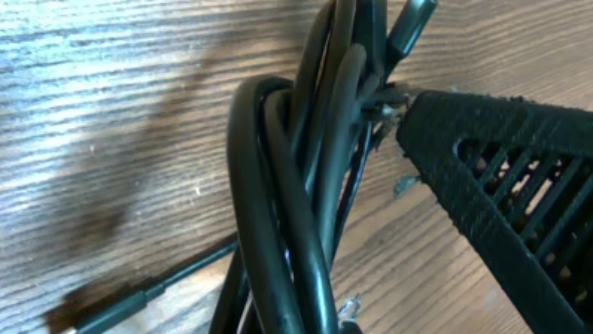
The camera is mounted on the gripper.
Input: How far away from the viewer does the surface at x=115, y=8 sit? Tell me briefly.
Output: Close to 156 mm.
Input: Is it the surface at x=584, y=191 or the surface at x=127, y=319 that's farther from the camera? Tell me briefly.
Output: The surface at x=127, y=319.
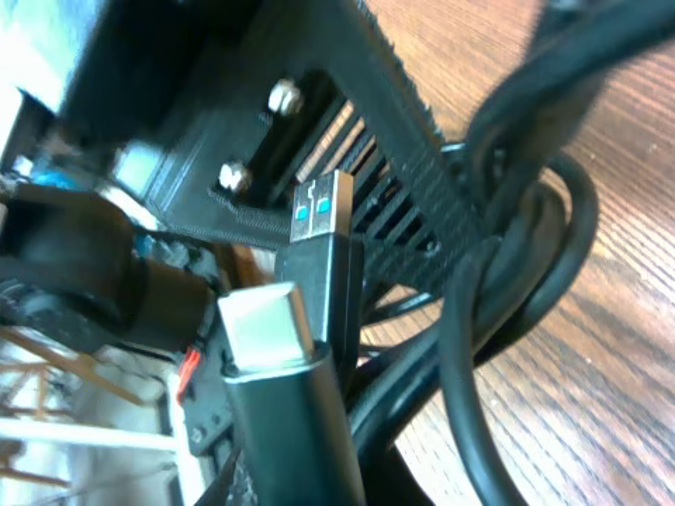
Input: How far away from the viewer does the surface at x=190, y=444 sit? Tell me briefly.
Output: Close to 306 mm.
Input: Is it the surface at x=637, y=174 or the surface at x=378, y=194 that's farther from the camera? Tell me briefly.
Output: The surface at x=637, y=174.
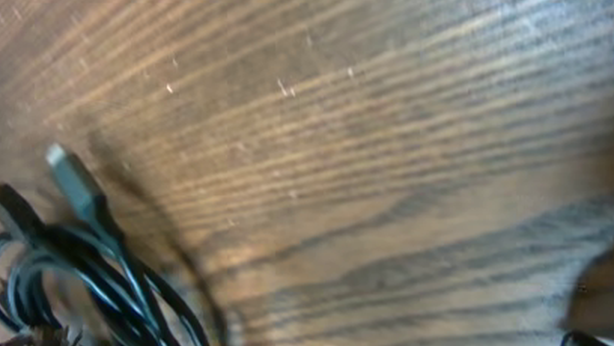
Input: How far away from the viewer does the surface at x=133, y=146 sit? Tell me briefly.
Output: Close to 167 mm.
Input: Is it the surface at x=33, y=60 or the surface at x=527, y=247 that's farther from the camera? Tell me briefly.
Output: The surface at x=33, y=60.
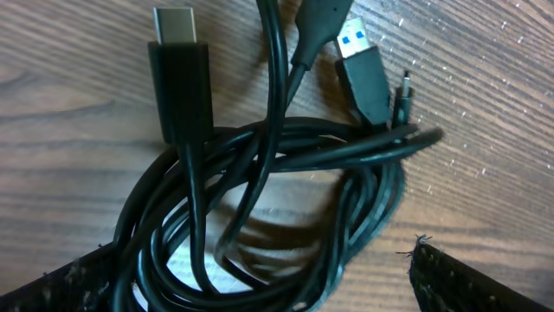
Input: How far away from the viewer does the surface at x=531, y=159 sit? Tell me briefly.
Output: Close to 161 mm.
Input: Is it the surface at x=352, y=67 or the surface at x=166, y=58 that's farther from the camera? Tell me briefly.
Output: The surface at x=352, y=67.
